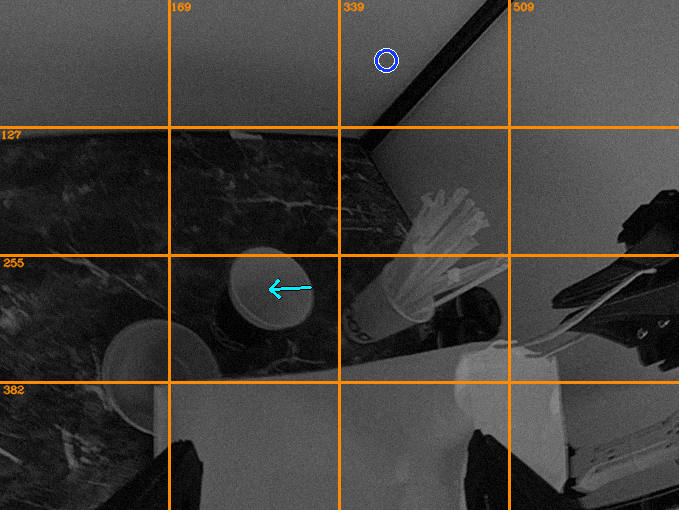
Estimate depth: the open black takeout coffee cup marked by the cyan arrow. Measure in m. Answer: 0.409 meters
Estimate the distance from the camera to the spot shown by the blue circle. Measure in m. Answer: 0.688 meters
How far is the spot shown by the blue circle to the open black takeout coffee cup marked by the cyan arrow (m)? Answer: 0.518 meters
